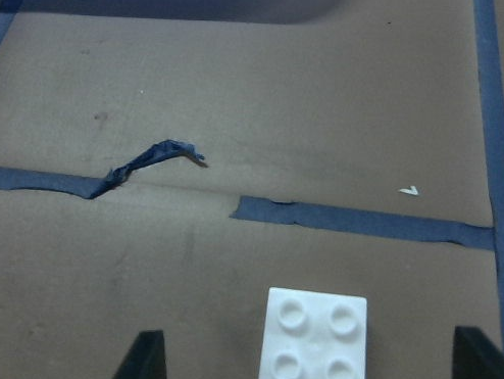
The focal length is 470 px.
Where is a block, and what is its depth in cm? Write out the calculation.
Location: (313, 356)
Edge pixels: (263, 341), (366, 353)
Size in pixels = √((366 − 263)² + (353 − 341)²) = 104 px
Actual size ≈ 3.1 cm
Distance from the camera = focal length × actual size ÷ size in pixels = 470 × 3.1 ÷ 104 = 14.0 cm
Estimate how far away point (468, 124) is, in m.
0.20
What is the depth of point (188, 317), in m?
0.17
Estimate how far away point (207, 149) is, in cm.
20.1
